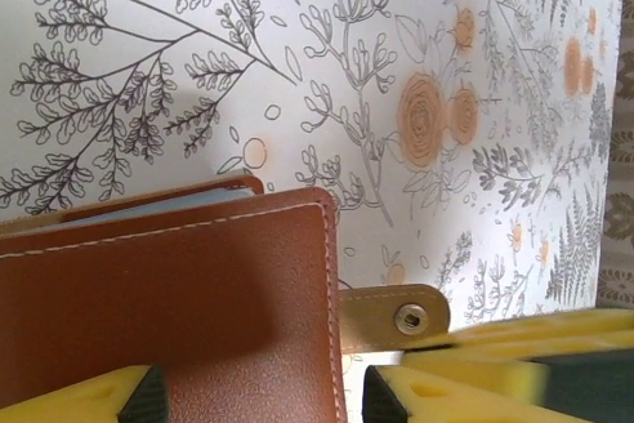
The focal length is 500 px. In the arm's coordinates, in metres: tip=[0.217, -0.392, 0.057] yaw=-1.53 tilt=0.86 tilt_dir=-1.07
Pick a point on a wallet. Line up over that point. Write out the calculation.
Wallet: pixel (147, 294)
Where the gripper would land: (226, 372)
Gap right in the picture ≈ -0.013 m
Gap up in the picture ≈ 0.018 m
Picture right, in the arm's axes = (cos(yaw), sin(yaw)) = (cos(-1.53), sin(-1.53)) = (0.041, -0.999)
Picture up, in the arm's axes = (-sin(yaw), cos(yaw)) = (0.999, 0.041)
Move = gap right × picture right + gap up × picture up = -0.013 × (0.041, -0.999) + 0.018 × (0.999, 0.041) = (0.017, 0.014) m
Goal = tip + move = (0.217, -0.392) + (0.017, 0.014) = (0.234, -0.378) m
Length of the move = √(0.017² + 0.014²) = 0.022 m
Lined up before the move (within 0.02 m)? 0.022 ≥ 0.02, so no
